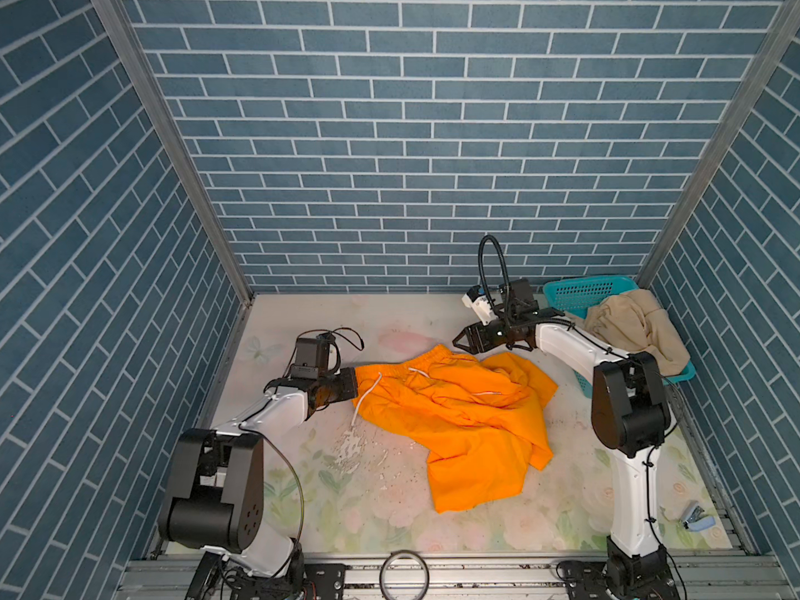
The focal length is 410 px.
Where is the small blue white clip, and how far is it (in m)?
(697, 520), 0.810 m
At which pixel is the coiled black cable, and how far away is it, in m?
(419, 598), 0.733 m
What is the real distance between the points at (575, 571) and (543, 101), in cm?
93.5
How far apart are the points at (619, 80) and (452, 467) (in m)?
0.873
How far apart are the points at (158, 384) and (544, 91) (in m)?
1.019
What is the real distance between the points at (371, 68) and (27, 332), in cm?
73.4
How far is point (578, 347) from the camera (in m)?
0.662
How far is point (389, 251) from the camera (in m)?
1.168
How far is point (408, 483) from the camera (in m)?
0.879
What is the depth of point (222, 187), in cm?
101.6
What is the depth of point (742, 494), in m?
0.864
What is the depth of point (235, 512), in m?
0.451
